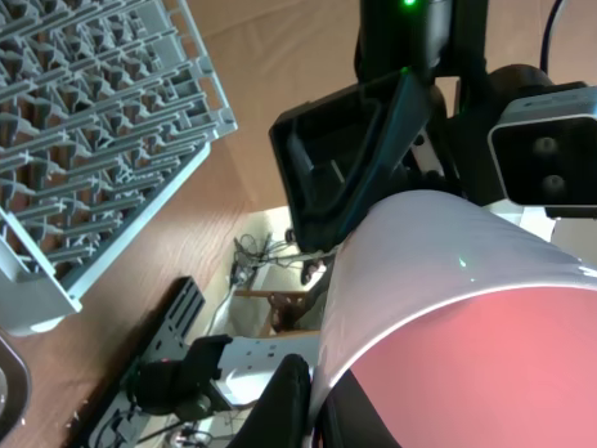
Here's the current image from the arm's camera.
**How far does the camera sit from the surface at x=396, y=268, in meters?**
0.083 m

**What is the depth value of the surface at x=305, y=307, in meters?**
2.265 m

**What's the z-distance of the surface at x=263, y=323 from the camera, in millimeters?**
2486 mm

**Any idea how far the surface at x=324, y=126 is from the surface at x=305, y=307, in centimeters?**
214.5 cm

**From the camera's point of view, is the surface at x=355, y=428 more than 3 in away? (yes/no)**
No

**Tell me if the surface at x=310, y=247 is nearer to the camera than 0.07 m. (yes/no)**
No

